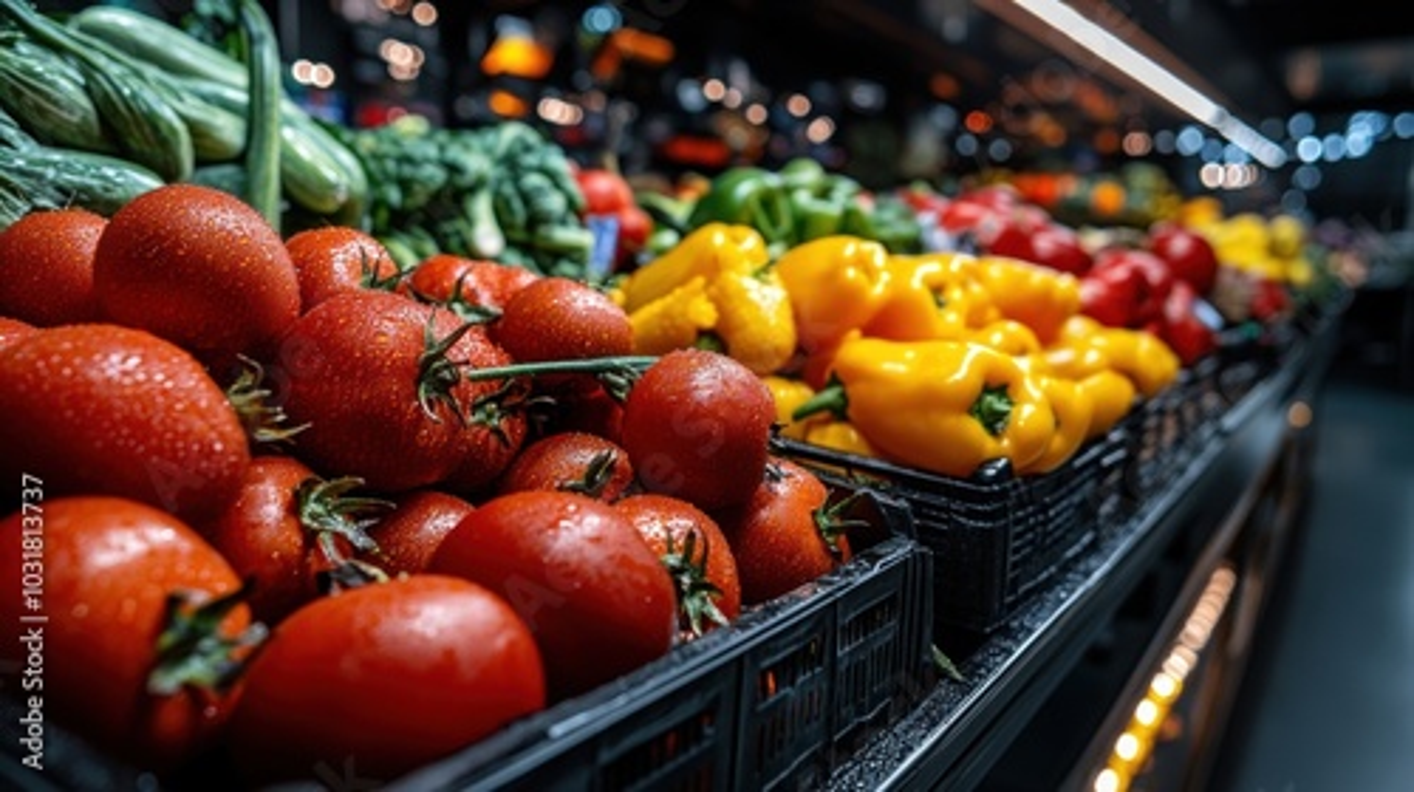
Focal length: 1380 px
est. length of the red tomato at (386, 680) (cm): 8
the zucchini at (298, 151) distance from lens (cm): 66
